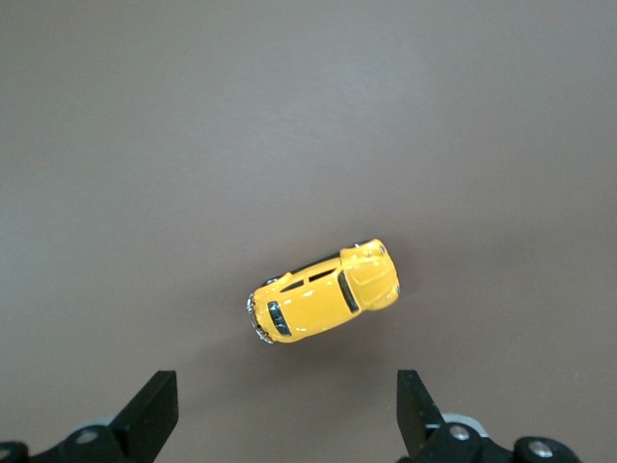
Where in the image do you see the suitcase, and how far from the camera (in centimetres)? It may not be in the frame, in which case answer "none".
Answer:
none
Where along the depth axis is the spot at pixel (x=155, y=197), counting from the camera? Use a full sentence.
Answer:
The spot at pixel (x=155, y=197) has a depth from the camera of 27.1 cm.
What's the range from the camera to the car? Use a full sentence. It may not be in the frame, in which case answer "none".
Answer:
The camera is separated from the car by 24.6 cm.
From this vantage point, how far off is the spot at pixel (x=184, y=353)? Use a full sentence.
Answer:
The distance from the camera to the spot at pixel (x=184, y=353) is 28.6 cm.
